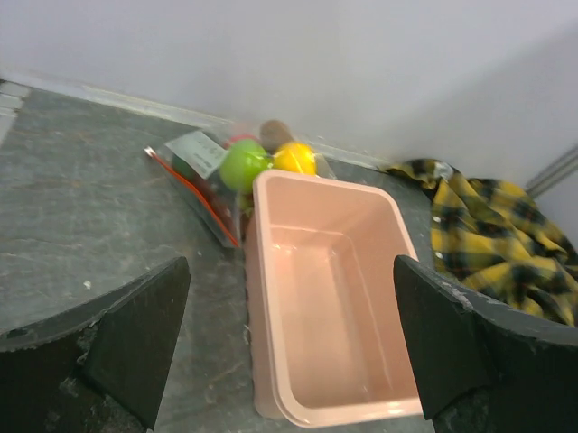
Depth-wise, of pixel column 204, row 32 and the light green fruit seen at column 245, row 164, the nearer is the light green fruit seen at column 245, row 164.
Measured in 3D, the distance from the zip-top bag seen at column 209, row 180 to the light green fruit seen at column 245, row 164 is 5.6 centimetres.
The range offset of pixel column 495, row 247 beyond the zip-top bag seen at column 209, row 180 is 21.8 centimetres.
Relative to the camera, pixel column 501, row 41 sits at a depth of 61.0 centimetres.
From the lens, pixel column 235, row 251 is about 53.3 centimetres away.
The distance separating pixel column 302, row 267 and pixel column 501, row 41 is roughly 52.5 centimetres.
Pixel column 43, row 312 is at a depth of 38.8 centimetres.
